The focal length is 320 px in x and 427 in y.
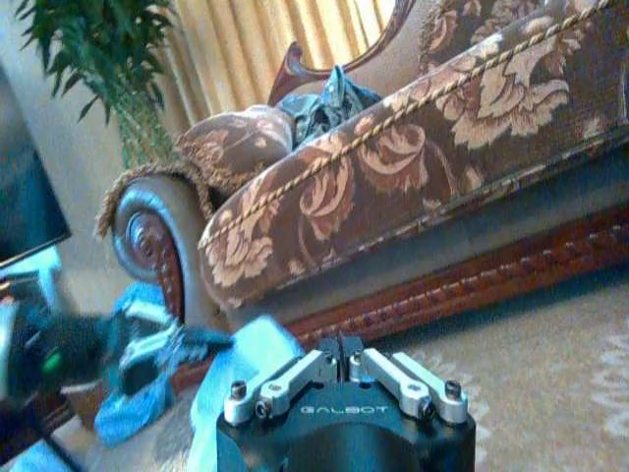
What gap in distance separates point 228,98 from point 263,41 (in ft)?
1.300

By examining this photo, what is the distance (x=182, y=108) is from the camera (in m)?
2.464

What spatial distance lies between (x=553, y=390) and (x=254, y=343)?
1.779 ft

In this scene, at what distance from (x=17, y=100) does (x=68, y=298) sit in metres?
0.921

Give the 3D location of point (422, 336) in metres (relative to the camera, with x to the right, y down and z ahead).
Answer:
(0.279, 0.190, 0.858)

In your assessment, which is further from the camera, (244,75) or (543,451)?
(244,75)

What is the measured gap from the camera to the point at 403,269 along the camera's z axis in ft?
2.479

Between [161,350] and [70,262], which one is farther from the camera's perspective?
[70,262]

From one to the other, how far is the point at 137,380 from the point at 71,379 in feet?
0.206

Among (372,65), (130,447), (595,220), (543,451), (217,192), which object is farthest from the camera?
(372,65)

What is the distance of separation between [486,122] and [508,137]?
0.043 metres

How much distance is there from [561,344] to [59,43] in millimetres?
2429

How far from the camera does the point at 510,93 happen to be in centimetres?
56.1

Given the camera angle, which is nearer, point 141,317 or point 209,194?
point 141,317

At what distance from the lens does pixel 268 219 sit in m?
0.752

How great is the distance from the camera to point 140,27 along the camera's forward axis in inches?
69.37

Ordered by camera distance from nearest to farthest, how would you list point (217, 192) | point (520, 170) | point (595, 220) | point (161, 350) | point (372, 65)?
point (161, 350)
point (520, 170)
point (595, 220)
point (217, 192)
point (372, 65)

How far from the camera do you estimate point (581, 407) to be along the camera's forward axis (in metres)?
0.519

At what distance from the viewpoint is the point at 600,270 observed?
75.2 centimetres

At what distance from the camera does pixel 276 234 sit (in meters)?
0.748

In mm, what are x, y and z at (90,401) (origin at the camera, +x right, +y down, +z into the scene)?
(-914, 481, 1280)

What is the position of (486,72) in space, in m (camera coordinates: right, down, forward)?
(0.305, -0.230, 0.575)

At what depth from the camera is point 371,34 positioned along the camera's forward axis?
6.326 feet
